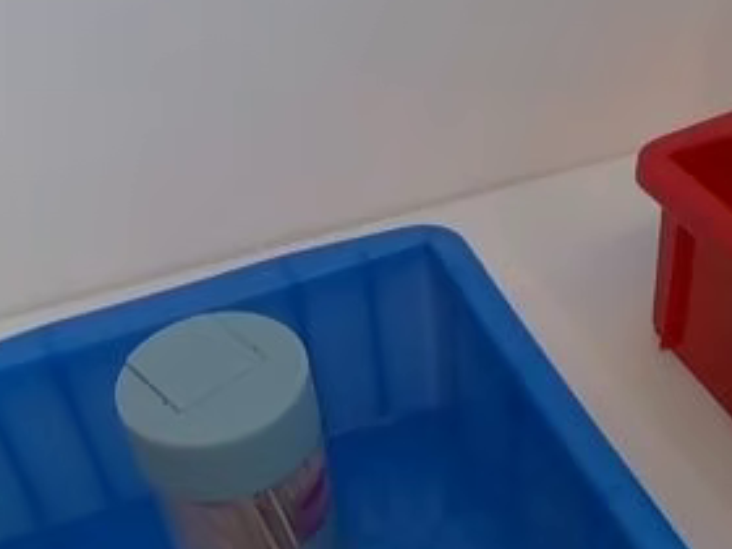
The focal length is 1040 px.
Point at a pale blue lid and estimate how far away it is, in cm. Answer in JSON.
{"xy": [215, 396], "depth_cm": 24.3}
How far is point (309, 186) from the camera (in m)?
0.420
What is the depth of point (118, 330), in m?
0.290
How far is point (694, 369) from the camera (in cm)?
35.0
